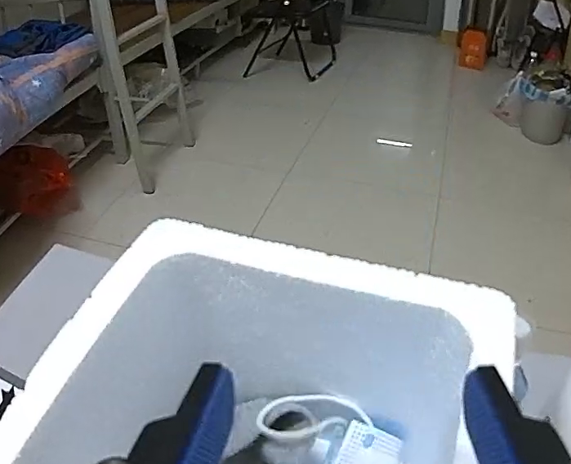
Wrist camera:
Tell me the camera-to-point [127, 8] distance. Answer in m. 2.47
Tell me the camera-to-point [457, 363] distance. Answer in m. 0.19
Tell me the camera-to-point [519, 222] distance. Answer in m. 1.70
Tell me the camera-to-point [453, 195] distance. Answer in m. 1.83
